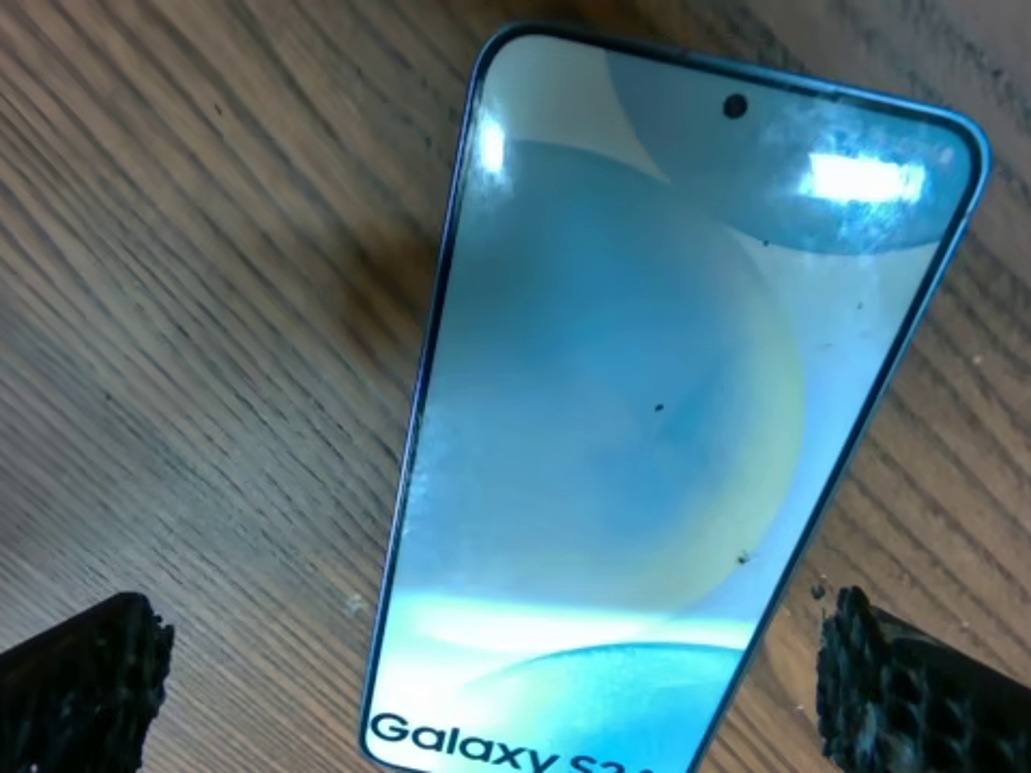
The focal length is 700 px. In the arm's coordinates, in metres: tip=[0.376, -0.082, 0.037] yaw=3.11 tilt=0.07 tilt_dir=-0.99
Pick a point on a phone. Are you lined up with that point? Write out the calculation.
Phone: pixel (705, 217)
Going straight down, the gripper lands at: (503, 497)
Error right in the image ≈ 0.030 m
Error up in the image ≈ 0.052 m
Image right, in the arm's axes = (cos(yaw), sin(yaw)) = (cos(3.11), sin(3.11)) = (-1.000, 0.032)
Image up, in the arm's axes = (-sin(yaw), cos(yaw)) = (-0.032, -1.000)
Move = error right × image right + error up × image up = 0.030 × (-1.000, 0.032) + 0.052 × (-0.032, -1.000) = (-0.032, -0.051) m
Target = tip + move = (0.376, -0.082) + (-0.032, -0.051) = (0.344, -0.133) m
Distance to move = √((-0.032)² + (-0.051)²) = 0.060 m
Lined up (within 0.02 m)? 0.060 ≥ 0.02, so no
